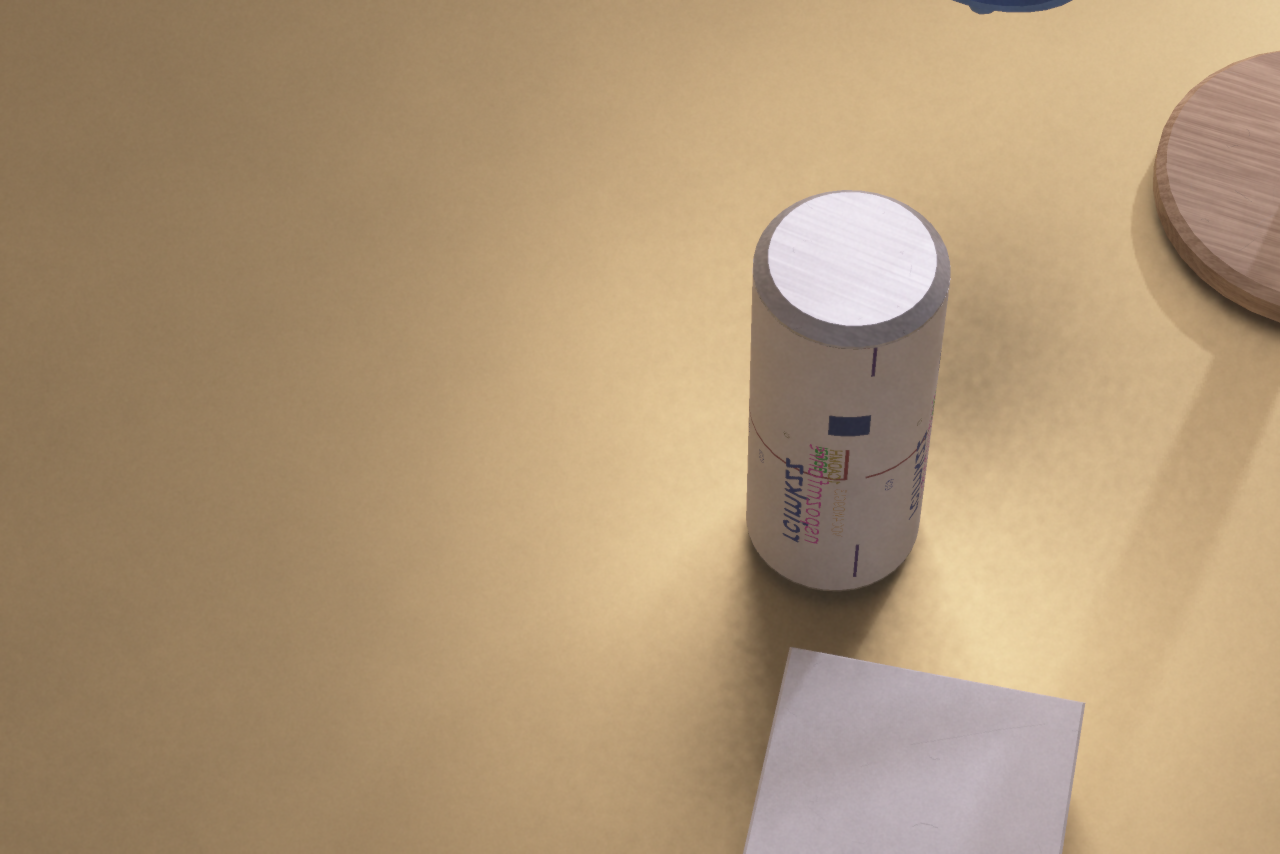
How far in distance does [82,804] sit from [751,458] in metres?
0.22

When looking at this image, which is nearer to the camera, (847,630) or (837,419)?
(837,419)

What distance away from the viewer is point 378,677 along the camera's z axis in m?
0.81

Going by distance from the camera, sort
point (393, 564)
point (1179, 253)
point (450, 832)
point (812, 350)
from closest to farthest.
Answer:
point (812, 350)
point (450, 832)
point (393, 564)
point (1179, 253)

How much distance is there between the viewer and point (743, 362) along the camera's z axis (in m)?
0.87

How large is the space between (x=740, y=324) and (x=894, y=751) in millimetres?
188

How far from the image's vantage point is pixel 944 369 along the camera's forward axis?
2.853 ft

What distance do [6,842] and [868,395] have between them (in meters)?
0.28

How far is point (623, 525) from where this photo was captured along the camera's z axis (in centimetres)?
83.9

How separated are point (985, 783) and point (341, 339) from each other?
10.61 inches

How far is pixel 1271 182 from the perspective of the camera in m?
0.89

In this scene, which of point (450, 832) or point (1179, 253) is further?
point (1179, 253)

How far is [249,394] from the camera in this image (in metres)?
0.87

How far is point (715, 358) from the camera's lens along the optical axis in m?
0.87

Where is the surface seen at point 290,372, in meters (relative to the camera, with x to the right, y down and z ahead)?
(-0.112, -0.018, 0.874)

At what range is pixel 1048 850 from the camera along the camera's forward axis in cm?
72.5

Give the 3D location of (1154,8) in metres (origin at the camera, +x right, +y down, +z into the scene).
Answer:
(0.181, -0.147, 0.955)
